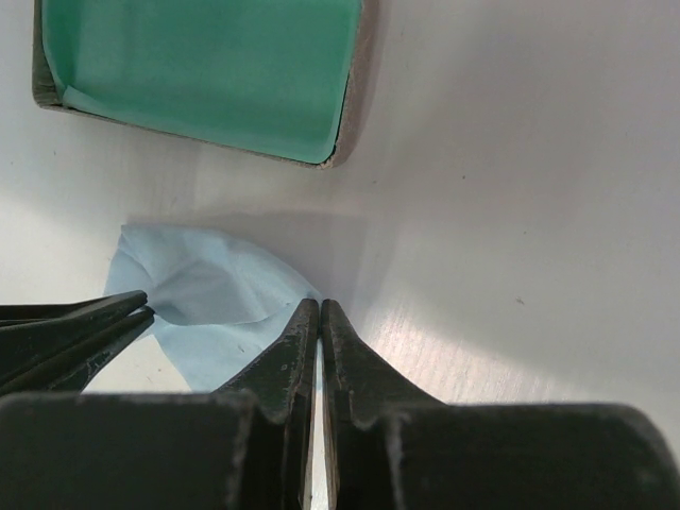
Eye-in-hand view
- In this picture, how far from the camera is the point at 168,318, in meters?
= 0.209
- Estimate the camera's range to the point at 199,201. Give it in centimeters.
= 20.3
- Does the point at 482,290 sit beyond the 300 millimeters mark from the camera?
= no
